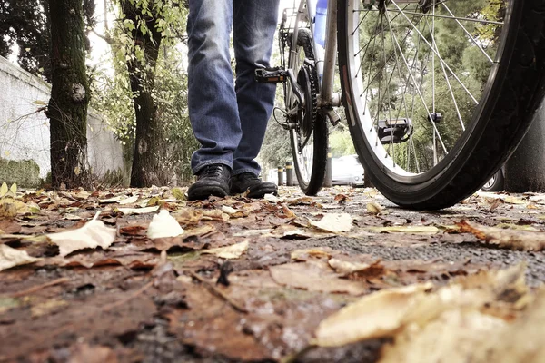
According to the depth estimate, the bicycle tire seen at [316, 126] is 2.0m from the camera.
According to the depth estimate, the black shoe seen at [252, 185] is 1.9m from the camera.
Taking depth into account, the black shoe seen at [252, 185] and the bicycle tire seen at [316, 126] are 0.3m apart.
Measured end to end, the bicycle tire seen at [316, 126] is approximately 0.6m.
